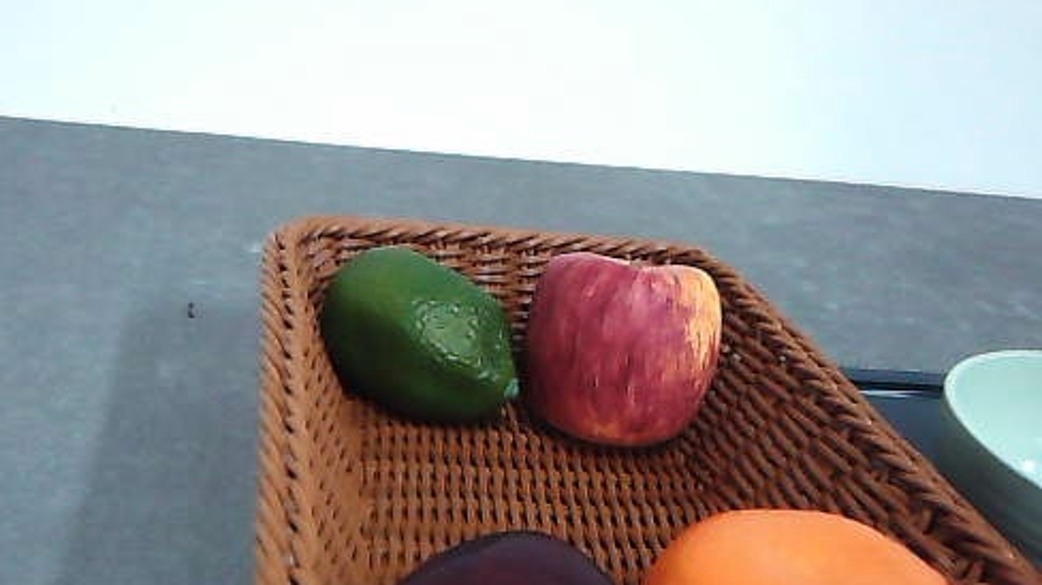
<question>If this photo were printed on thin paper and held up to a light, would the red apple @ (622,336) look to the right or left of the green avocado-like fruit @ (417,340) when seen from the front?</question>
<answer>Right</answer>
<question>To narrow the gap between the green avocado-like fruit @ (417,340) and the red apple by nudging only the red apple, which side of the red apple do you touch, left or right, in the camera's view?</question>
<answer>Right</answer>
